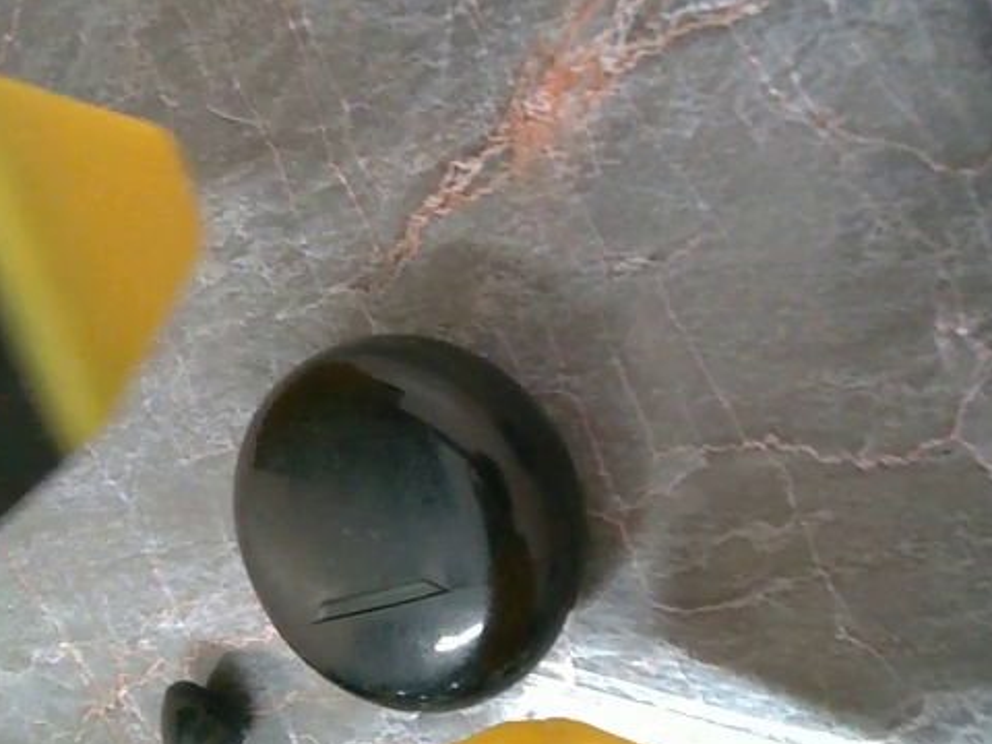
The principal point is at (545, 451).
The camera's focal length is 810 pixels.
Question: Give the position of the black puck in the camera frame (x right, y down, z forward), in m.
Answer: (-0.016, 0.008, 0.095)

